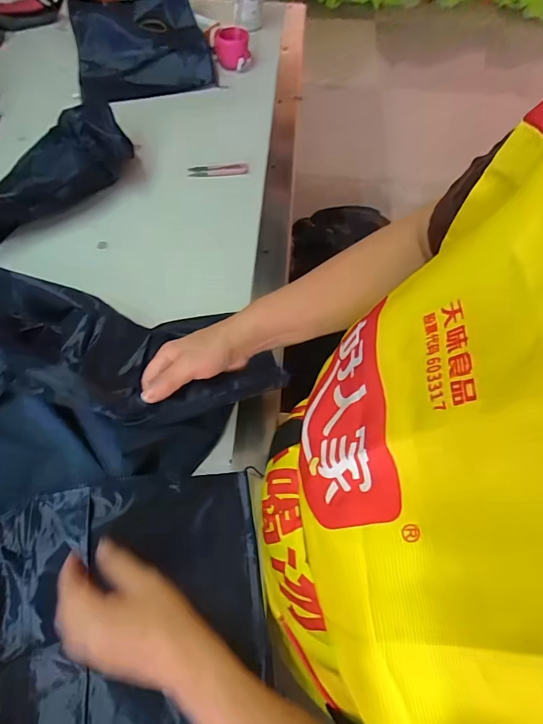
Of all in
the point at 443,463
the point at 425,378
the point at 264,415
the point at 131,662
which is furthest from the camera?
the point at 264,415

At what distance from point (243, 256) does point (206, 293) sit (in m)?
0.10

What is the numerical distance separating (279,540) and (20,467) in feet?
0.97

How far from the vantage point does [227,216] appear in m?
0.71

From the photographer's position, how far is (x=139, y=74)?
2.583 feet

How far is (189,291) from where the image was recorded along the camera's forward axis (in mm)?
719

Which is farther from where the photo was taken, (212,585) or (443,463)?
(212,585)

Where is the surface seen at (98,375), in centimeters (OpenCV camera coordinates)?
(-19.9, 1.7, 42.4)

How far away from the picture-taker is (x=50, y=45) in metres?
0.82

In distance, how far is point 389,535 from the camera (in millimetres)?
206

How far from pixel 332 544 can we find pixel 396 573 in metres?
0.04

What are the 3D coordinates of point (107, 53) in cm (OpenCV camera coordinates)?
(-34.0, -62.3, 78.1)

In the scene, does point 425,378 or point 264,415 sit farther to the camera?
point 264,415

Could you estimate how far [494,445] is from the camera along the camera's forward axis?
18.2 centimetres

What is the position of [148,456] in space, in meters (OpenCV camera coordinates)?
(-0.135, 0.103, 0.407)

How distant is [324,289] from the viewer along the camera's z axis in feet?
1.26

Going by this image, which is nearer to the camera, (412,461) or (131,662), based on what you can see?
(412,461)

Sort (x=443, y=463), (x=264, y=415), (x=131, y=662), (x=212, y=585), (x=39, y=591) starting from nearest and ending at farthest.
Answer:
(x=443, y=463) < (x=131, y=662) < (x=39, y=591) < (x=212, y=585) < (x=264, y=415)

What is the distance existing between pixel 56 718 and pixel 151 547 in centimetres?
15.6

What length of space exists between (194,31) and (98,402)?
89.6cm

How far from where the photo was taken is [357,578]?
211 millimetres

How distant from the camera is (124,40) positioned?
0.80 metres

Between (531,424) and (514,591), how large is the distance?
63 mm
